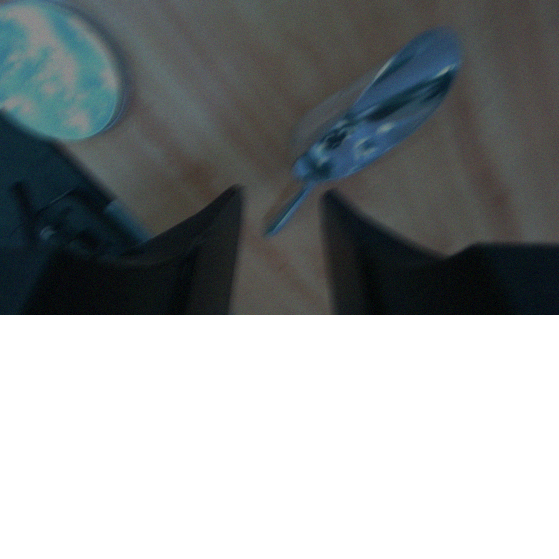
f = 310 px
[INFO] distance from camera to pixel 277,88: 8 inches
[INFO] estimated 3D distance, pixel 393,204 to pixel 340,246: 7 inches
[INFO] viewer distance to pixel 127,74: 8 inches
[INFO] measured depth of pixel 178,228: 4 inches
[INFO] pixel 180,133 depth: 9 inches
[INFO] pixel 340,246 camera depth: 4 inches
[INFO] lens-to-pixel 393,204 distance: 10 inches
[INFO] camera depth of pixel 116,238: 10 inches
